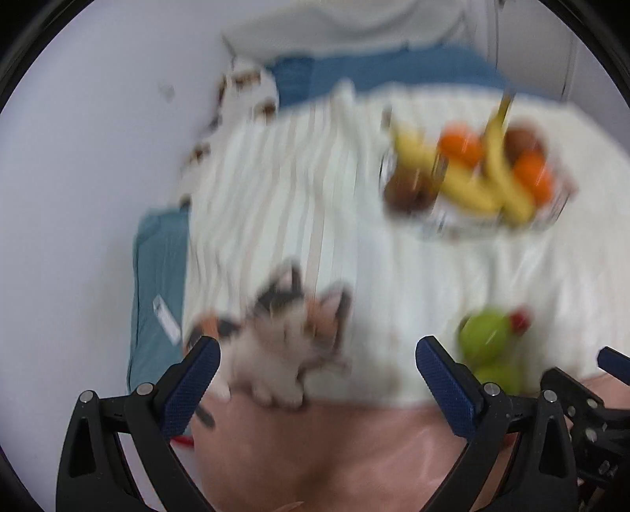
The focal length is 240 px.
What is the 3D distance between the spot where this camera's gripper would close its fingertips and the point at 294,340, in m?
0.13

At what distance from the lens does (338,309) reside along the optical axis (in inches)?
9.61

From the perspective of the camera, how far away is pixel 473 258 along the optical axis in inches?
9.02

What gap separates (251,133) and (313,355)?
418mm

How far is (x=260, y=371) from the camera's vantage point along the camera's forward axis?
248 millimetres

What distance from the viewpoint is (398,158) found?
0.948 ft

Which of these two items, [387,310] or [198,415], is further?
[198,415]

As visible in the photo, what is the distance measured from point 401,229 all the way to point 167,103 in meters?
1.11

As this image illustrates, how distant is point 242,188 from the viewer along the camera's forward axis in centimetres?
37.4

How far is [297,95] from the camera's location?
38.63 inches

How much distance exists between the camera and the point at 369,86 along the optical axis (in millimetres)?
856

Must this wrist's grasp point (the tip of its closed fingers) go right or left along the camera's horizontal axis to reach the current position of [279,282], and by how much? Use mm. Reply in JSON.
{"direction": "left", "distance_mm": 42}

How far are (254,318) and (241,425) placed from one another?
13.6 cm

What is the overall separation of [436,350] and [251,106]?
1.22 m

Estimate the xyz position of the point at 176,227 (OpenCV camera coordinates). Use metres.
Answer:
(-0.479, -0.135, 0.724)

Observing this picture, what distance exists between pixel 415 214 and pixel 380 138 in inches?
5.91

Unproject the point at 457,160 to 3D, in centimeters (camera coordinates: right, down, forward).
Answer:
(16.7, -12.5, 23.2)

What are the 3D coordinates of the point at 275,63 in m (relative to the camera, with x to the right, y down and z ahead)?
(-0.266, -1.326, 1.146)

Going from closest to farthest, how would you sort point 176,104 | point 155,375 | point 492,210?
point 492,210, point 155,375, point 176,104

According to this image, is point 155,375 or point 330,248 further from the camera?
point 155,375

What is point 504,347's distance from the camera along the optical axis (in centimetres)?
17.8

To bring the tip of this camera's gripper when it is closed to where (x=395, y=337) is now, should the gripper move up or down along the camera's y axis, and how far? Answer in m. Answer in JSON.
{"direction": "down", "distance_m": 0.033}

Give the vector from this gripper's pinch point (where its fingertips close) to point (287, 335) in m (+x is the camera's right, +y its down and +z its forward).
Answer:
(-0.031, 0.039, 0.121)

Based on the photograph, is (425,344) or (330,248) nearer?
(425,344)

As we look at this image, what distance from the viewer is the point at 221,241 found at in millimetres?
332

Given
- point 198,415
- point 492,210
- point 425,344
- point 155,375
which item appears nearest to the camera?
point 425,344

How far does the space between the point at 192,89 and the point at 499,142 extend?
1277 millimetres
